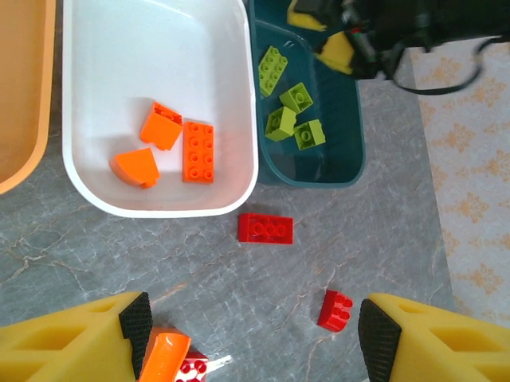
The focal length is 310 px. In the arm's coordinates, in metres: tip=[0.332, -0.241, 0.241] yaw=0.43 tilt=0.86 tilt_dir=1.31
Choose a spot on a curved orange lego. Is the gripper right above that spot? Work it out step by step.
Curved orange lego: at (135, 167)
Where the gripper would land: (106, 268)
Offset right in the image ≈ 0.013 m
Offset up in the image ≈ 0.088 m
Image right, in the arm's axes = (cos(yaw), sin(yaw)) = (cos(0.43), sin(0.43)) = (0.909, 0.417)
Image up, in the arm's axes = (-sin(yaw), cos(yaw)) = (-0.417, 0.909)
Move = offset right * image right + offset up * image up = 0.013 * (0.909, 0.417) + 0.088 * (-0.417, 0.909) = (-0.025, 0.085) m
Goal = tip + move = (0.332, -0.241) + (-0.025, 0.085) = (0.307, -0.156) m
Length of the move = sqrt((-0.025)^2 + 0.085^2) = 0.089 m
Lined up (within 0.02 m)? 0.089 >= 0.02, so no
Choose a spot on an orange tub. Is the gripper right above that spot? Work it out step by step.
Orange tub: at (27, 20)
Where the gripper would land: (106, 268)
Offset right in the image ≈ -0.076 m
Offset up in the image ≈ 0.211 m
Image right, in the arm's axes = (cos(yaw), sin(yaw)) = (cos(0.43), sin(0.43)) = (0.909, 0.417)
Image up, in the arm's axes = (-sin(yaw), cos(yaw)) = (-0.417, 0.909)
Move = offset right * image right + offset up * image up = -0.076 * (0.909, 0.417) + 0.211 * (-0.417, 0.909) = (-0.157, 0.160) m
Goal = tip + move = (0.332, -0.241) + (-0.157, 0.160) = (0.175, -0.081) m
Length of the move = sqrt((-0.157)^2 + 0.160^2) = 0.224 m
Lined up (within 0.02 m)? 0.224 >= 0.02, so no
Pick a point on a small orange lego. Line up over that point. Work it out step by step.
Small orange lego: at (162, 129)
Where the gripper would land: (106, 268)
Offset right in the image ≈ 0.036 m
Offset up in the image ≈ 0.129 m
Image right, in the arm's axes = (cos(yaw), sin(yaw)) = (cos(0.43), sin(0.43)) = (0.909, 0.417)
Image up, in the arm's axes = (-sin(yaw), cos(yaw)) = (-0.417, 0.909)
Move = offset right * image right + offset up * image up = 0.036 * (0.909, 0.417) + 0.129 * (-0.417, 0.909) = (-0.021, 0.132) m
Goal = tip + move = (0.332, -0.241) + (-0.021, 0.132) = (0.311, -0.109) m
Length of the move = sqrt((-0.021)^2 + 0.132^2) = 0.134 m
Already lined up (within 0.02 m)? 0.134 >= 0.02, so no
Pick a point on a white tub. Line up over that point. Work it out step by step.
White tub: at (178, 53)
Where the gripper would land: (106, 268)
Offset right in the image ≈ 0.057 m
Offset up in the image ≈ 0.227 m
Image right, in the arm's axes = (cos(yaw), sin(yaw)) = (cos(0.43), sin(0.43)) = (0.909, 0.417)
Image up, in the arm's axes = (-sin(yaw), cos(yaw)) = (-0.417, 0.909)
Move = offset right * image right + offset up * image up = 0.057 * (0.909, 0.417) + 0.227 * (-0.417, 0.909) = (-0.043, 0.230) m
Goal = tip + move = (0.332, -0.241) + (-0.043, 0.230) = (0.289, -0.011) m
Length of the move = sqrt((-0.043)^2 + 0.230^2) = 0.234 m
Already lined up (within 0.02 m)? 0.234 >= 0.02, so no
